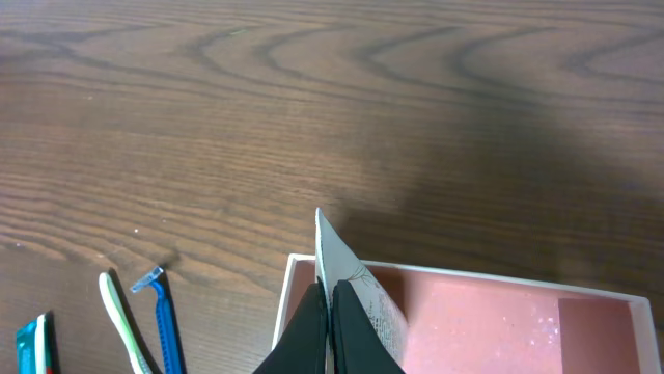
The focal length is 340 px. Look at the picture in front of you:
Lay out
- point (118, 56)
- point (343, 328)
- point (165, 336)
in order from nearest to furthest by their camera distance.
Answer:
point (343, 328) < point (165, 336) < point (118, 56)

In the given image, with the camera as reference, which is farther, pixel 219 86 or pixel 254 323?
pixel 219 86

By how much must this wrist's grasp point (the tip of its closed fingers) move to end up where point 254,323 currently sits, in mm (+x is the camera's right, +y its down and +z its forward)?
(-62, 82, 188)

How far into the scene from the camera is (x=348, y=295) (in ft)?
0.270

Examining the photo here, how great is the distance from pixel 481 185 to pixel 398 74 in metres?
0.134

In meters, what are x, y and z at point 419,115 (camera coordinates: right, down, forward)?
(0.086, -0.065, 0.317)

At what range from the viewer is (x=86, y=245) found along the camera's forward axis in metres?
0.332

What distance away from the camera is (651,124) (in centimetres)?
28.1

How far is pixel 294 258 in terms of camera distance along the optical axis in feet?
0.664

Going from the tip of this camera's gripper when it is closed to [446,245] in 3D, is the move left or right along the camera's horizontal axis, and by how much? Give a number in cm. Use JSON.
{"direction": "right", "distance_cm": 9.8}

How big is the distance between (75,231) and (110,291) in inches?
3.34

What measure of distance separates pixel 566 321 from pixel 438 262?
0.310ft

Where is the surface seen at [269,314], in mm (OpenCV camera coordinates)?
(-50, 109, 283)

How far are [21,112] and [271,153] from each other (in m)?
0.327

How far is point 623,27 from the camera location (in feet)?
1.021

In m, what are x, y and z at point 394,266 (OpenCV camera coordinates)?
(0.039, 0.048, 0.200)

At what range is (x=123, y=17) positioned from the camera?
0.422m

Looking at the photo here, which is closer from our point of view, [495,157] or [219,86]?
[495,157]

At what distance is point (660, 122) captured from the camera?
0.920 feet

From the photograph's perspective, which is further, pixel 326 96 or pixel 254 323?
pixel 326 96

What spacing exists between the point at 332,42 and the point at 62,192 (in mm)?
330

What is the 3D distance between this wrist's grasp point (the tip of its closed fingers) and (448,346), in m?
0.203

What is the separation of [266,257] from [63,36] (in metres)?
0.405

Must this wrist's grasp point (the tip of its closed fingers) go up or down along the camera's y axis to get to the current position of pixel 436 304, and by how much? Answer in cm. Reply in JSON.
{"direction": "down", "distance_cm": 5.9}

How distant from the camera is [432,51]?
336mm

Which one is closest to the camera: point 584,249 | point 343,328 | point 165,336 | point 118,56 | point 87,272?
point 343,328

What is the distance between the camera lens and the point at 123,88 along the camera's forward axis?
15.21 inches
